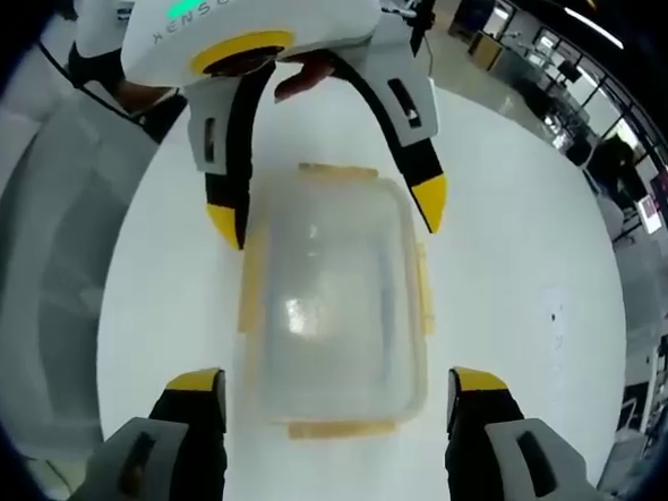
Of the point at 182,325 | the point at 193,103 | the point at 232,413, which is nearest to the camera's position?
the point at 193,103

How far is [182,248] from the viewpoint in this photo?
0.681 ft

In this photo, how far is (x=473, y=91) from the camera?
202.1cm

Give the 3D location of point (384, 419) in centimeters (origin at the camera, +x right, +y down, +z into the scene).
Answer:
(4.6, 15.3, 17.5)

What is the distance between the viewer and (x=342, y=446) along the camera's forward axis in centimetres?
15.9

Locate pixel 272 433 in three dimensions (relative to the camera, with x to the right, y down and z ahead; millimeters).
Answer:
(-53, 156, 156)

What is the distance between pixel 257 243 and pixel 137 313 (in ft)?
0.489

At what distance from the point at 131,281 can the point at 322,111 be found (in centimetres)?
33.1

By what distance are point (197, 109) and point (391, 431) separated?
27.6 centimetres

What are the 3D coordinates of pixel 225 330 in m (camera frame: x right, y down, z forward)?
(-0.094, 0.069, 0.186)

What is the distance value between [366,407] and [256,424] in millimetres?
100

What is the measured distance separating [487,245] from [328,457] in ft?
0.971

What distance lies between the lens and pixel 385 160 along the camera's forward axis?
0.286 metres

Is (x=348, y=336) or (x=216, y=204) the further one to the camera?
(x=348, y=336)

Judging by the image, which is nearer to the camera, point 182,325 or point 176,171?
point 182,325

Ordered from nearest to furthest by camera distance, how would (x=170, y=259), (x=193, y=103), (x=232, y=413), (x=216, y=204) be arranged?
1. (x=193, y=103)
2. (x=216, y=204)
3. (x=232, y=413)
4. (x=170, y=259)

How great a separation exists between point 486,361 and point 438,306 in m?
0.090

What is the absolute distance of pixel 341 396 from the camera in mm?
189

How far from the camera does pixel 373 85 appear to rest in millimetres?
82

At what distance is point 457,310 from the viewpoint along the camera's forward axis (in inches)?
8.75

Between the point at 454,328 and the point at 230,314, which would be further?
the point at 454,328

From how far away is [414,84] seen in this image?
79 mm

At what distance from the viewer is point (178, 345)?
172 millimetres
